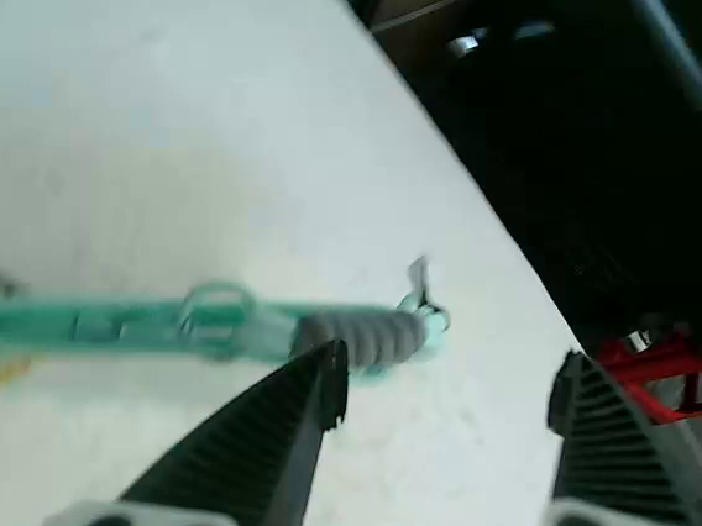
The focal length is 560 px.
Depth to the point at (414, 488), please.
388 mm
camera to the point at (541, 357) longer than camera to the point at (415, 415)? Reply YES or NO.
YES
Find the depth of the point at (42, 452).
305 mm
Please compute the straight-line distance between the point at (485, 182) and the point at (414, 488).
460 mm
